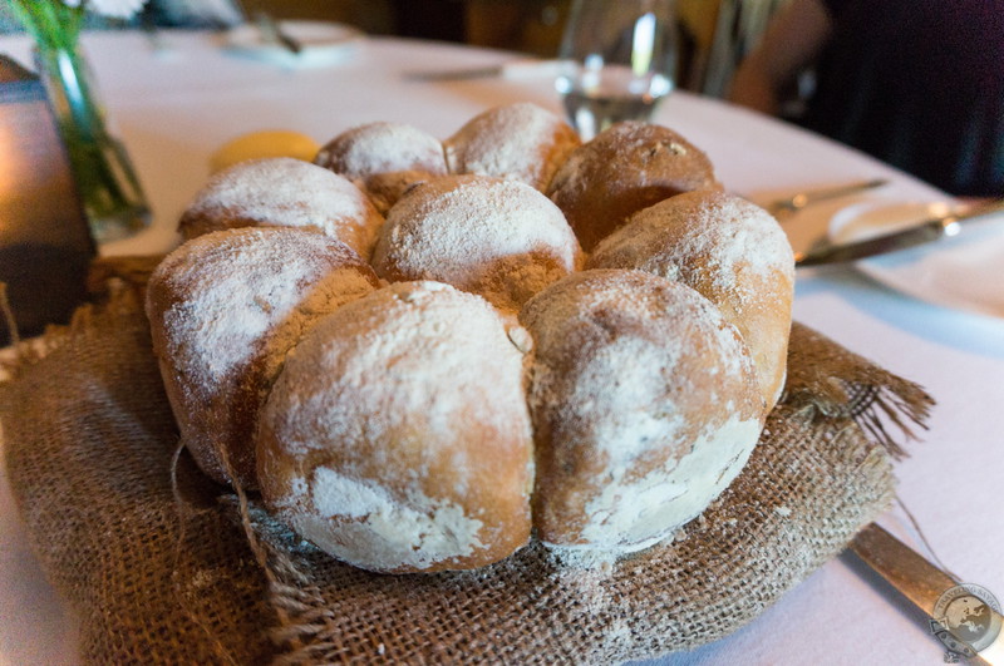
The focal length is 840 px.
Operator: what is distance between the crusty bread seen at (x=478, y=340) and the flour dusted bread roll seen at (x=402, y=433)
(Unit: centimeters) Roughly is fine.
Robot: ~3 cm
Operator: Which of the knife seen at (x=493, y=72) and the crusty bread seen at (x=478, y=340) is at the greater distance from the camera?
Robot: the knife
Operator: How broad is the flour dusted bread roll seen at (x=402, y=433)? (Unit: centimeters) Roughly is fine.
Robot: ~7 cm
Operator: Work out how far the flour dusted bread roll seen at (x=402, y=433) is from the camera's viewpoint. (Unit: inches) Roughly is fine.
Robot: ~8 in
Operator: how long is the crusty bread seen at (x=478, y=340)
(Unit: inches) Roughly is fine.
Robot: ~7 in
